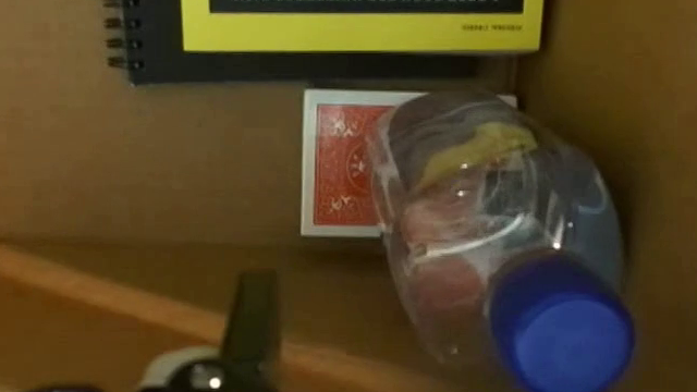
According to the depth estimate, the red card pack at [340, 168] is 35 cm from the camera.
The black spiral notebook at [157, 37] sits 33 cm from the camera.
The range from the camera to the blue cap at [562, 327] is 17 cm.
